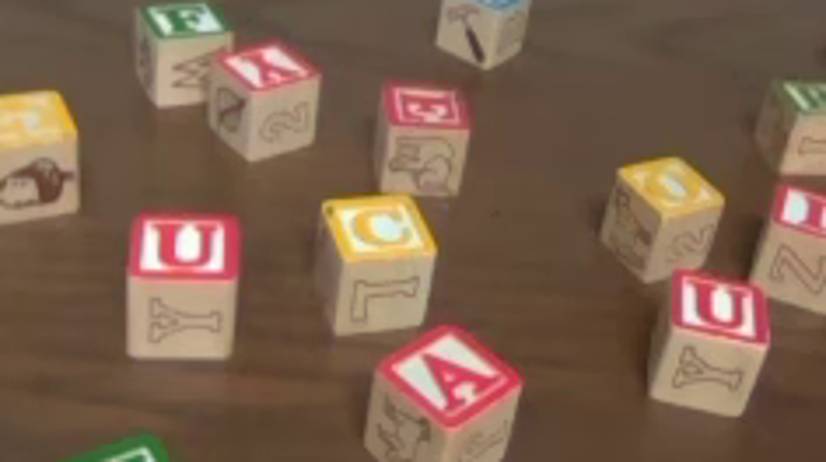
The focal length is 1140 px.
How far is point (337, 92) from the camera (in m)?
0.474
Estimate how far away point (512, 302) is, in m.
0.380
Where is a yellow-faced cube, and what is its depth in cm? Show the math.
Position in the image: (26, 180)
Opposite edges: (14, 97), (30, 218)
Span in the image = sqrt((30 - 14)^2 + (218 - 97)^2) = 122 px
True span: about 4.0 cm
Depth = focal length * true span / span in the image = 1140 * 4.0 / 122 = 37.4 cm
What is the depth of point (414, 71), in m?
0.500
